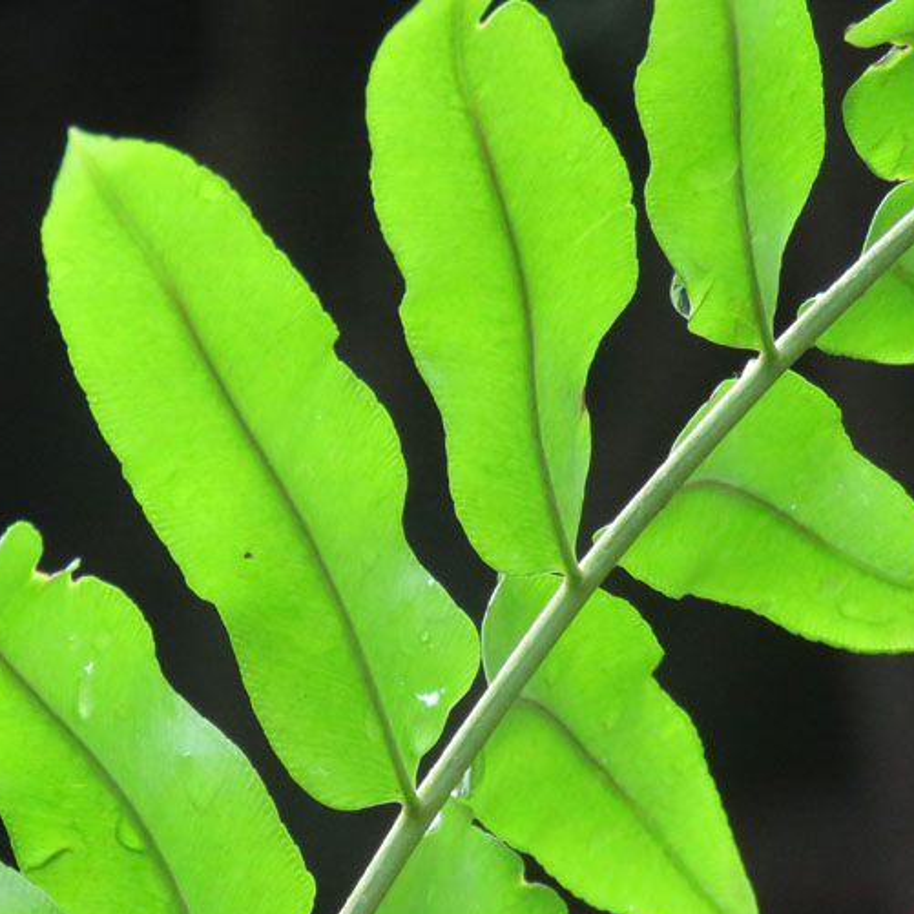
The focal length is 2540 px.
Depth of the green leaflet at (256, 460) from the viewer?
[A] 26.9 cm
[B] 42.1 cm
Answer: [A]
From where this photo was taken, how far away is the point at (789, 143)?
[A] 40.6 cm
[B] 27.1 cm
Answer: [B]
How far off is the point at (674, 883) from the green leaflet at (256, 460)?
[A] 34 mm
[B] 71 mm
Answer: [B]
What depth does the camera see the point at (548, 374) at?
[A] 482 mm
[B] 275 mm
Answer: [B]
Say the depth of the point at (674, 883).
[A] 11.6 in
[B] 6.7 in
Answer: [A]
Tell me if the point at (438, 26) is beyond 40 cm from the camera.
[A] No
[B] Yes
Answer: [A]
